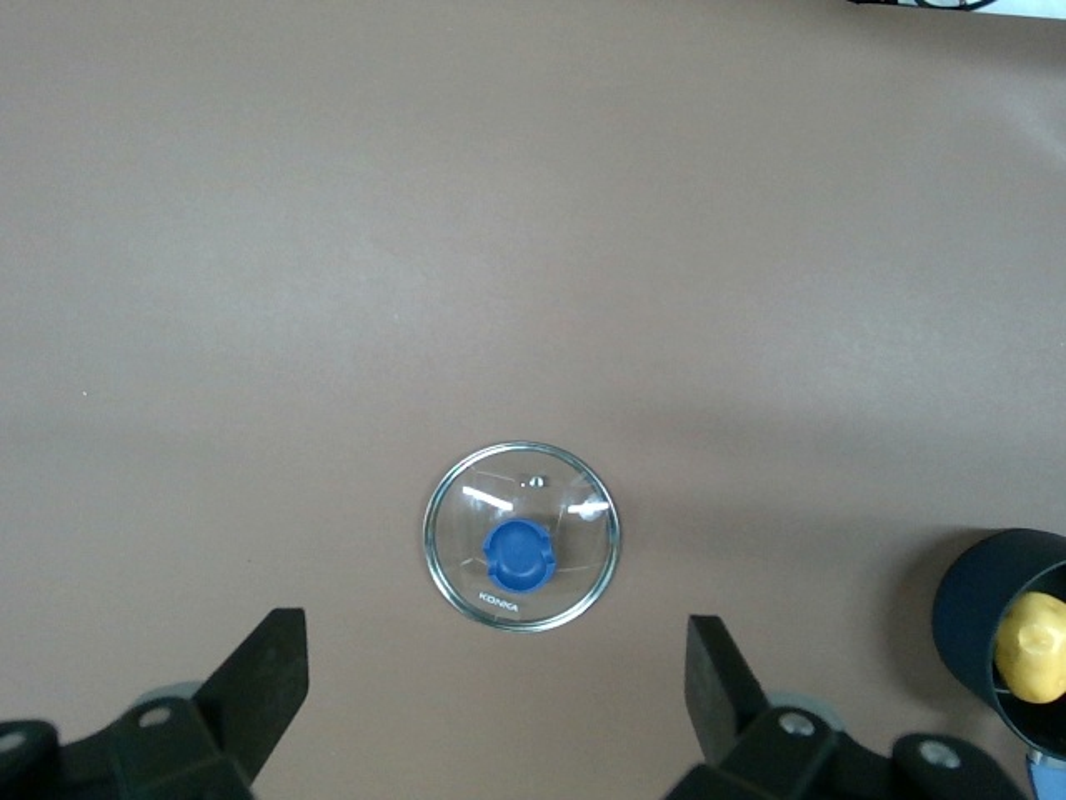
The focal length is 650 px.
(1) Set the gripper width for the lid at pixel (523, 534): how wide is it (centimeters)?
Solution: 17.1 centimeters
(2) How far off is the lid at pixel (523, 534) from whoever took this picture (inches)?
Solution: 20.6 inches
